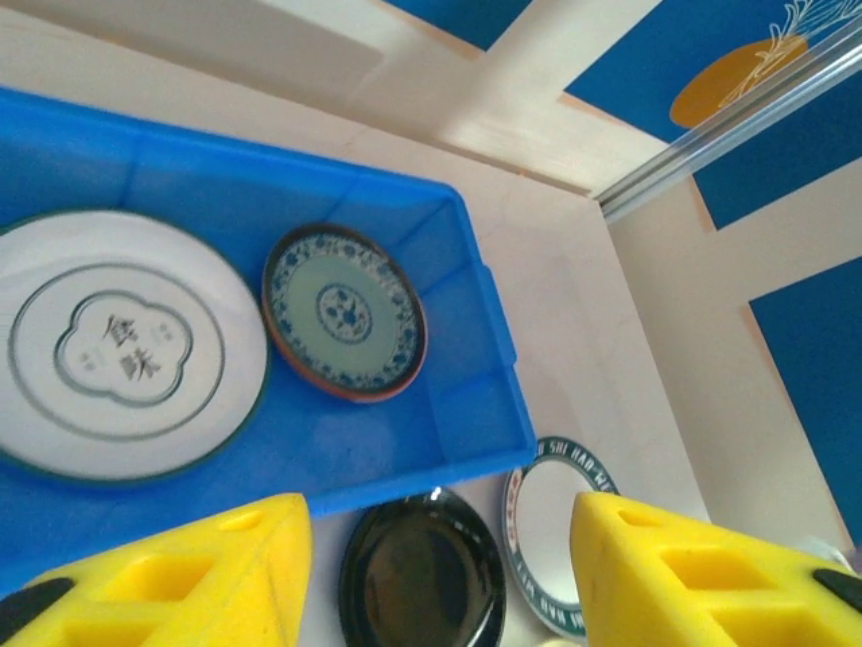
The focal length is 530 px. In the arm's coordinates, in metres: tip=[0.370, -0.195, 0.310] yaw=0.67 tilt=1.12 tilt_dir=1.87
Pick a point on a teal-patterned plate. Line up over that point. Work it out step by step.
Teal-patterned plate: pixel (344, 314)
Going straight down, the gripper lands at: (127, 602)
Error right in the image ≈ 0.101 m
Error up in the image ≈ 0.212 m
Image right, in the arm's axes = (cos(yaw), sin(yaw)) = (cos(0.67), sin(0.67)) = (0.784, 0.621)
Image up, in the arm's axes = (-sin(yaw), cos(yaw)) = (-0.621, 0.784)
Move = error right × image right + error up × image up = 0.101 × (0.784, 0.621) + 0.212 × (-0.621, 0.784) = (-0.052, 0.229) m
Goal = tip + move = (0.370, -0.195) + (-0.052, 0.229) = (0.318, 0.034) m
Length of the move = √((-0.052)² + 0.229²) = 0.235 m
Lined up to begin with (within 0.02 m)? 0.235 ≥ 0.02, so no
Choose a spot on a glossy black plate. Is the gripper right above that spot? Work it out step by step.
Glossy black plate: pixel (420, 573)
Going straight down, the gripper lands at: (127, 602)
Error right in the image ≈ 0.195 m
Error up in the image ≈ 0.028 m
Image right, in the arm's axes = (cos(yaw), sin(yaw)) = (cos(0.67), sin(0.67)) = (0.784, 0.621)
Image up, in the arm's axes = (-sin(yaw), cos(yaw)) = (-0.621, 0.784)
Move = error right × image right + error up × image up = 0.195 × (0.784, 0.621) + 0.028 × (-0.621, 0.784) = (0.135, 0.143) m
Goal = tip + move = (0.370, -0.195) + (0.135, 0.143) = (0.505, -0.052) m
Length of the move = √(0.135² + 0.143²) = 0.197 m
Lined up (within 0.02 m)? 0.197 ≥ 0.02, so no
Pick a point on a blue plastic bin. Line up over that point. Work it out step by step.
Blue plastic bin: pixel (465, 406)
Going straight down, the gripper lands at: (127, 602)
Error right in the image ≈ 0.209 m
Error up in the image ≈ 0.152 m
Image right, in the arm's axes = (cos(yaw), sin(yaw)) = (cos(0.67), sin(0.67)) = (0.784, 0.621)
Image up, in the arm's axes = (-sin(yaw), cos(yaw)) = (-0.621, 0.784)
Move = error right × image right + error up × image up = 0.209 × (0.784, 0.621) + 0.152 × (-0.621, 0.784) = (0.069, 0.249) m
Goal = tip + move = (0.370, -0.195) + (0.069, 0.249) = (0.439, 0.054) m
Length of the move = √(0.069² + 0.249²) = 0.258 m
Lined up to begin with (within 0.02 m)? 0.258 ≥ 0.02, so no
